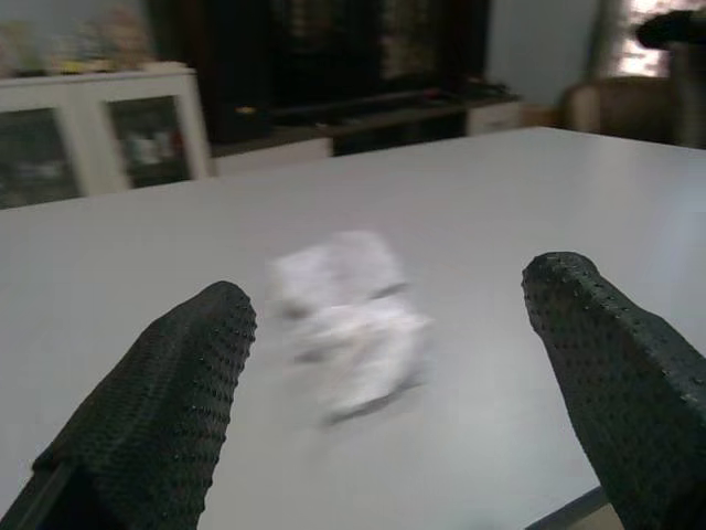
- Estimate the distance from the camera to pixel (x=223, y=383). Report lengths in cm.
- 8 cm.
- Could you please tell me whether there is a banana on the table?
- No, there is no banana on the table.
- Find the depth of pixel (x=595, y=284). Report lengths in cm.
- 8 cm.
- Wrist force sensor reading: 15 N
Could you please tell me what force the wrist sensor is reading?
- The wrist force sensor is reading 15 N.
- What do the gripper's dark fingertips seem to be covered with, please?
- They seem to be covered with a textured, rubber-like material.
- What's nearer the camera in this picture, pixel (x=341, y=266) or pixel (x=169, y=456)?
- Pixel (x=169, y=456).
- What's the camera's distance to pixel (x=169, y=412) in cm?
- 6 cm.
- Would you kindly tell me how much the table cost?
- Sorry, I can't tell from the photo.
